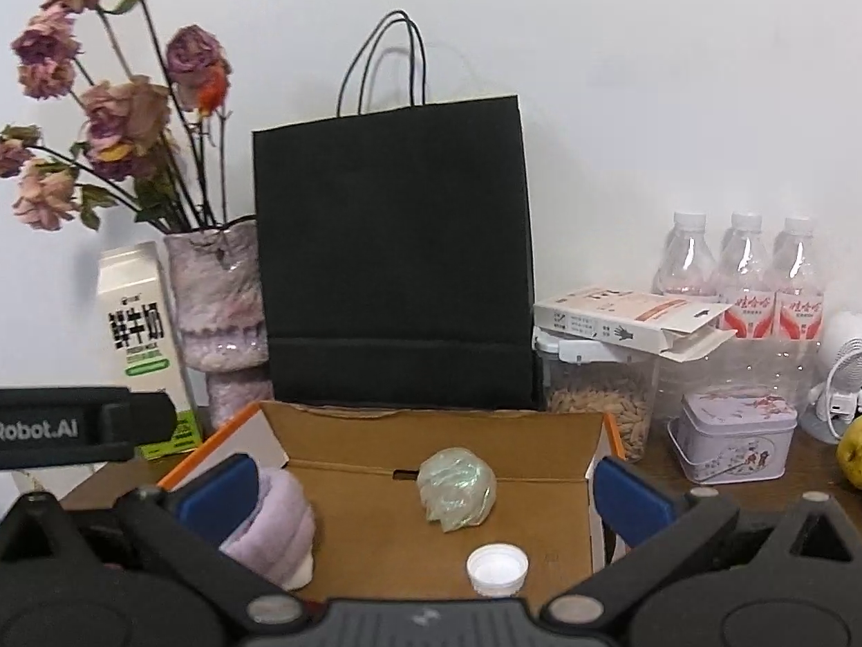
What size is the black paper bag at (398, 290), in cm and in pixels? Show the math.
Physical size ≈ 26.2 cm
Endpoints: (382, 111), (410, 408)
Size in pixels = √((410 - 382)² + (408 - 111)²) = 298 px
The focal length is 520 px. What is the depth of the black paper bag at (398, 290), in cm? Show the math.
Distance = focal length × physical size / size in pixels = 520 × 26.2 / 298 = 45.7 cm
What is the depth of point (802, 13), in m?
0.345
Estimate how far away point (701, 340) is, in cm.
36.4
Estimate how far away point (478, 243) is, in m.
0.403
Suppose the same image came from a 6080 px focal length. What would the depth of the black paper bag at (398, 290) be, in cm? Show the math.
Distance = focal length × physical size / size in pixels = 6080 × 26.2 / 298 = 534.6 cm
